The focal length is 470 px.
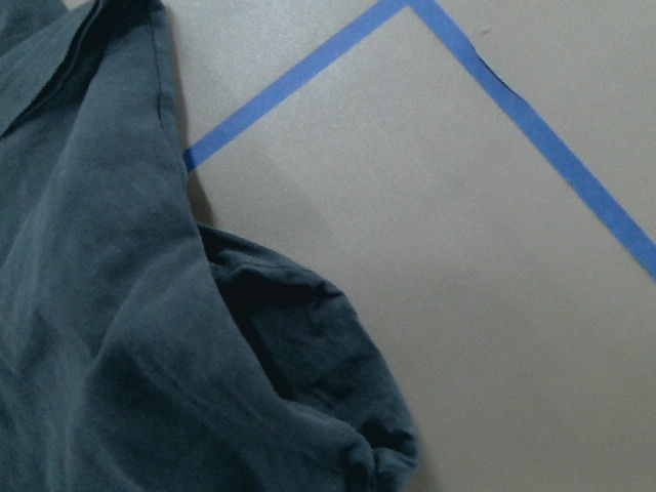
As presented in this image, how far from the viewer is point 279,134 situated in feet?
0.700

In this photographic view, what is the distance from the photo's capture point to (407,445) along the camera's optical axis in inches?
6.92

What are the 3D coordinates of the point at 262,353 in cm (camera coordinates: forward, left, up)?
(18.9, 2.7, -4.3)

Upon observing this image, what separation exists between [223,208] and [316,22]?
0.316 ft

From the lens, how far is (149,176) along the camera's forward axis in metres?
0.192

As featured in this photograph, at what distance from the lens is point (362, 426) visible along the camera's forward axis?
180 millimetres

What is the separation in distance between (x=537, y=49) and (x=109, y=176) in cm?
18.6

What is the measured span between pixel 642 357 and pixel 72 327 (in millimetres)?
216

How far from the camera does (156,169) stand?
195 millimetres

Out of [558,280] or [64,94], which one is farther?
[64,94]

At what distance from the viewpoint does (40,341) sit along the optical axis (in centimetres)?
18.6

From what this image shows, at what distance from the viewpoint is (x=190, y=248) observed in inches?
7.25

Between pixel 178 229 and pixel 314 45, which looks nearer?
pixel 178 229

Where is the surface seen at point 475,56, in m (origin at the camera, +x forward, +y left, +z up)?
(0.205, -0.063, 0.081)

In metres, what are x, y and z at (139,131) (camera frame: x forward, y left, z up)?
(0.198, 0.079, 0.047)

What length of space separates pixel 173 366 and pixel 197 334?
1.4 centimetres

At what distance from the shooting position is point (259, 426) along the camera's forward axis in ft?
0.546

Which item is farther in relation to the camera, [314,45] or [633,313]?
[314,45]

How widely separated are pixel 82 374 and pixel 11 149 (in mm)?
109

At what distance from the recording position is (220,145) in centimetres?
21.7

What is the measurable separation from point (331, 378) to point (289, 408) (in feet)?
0.081
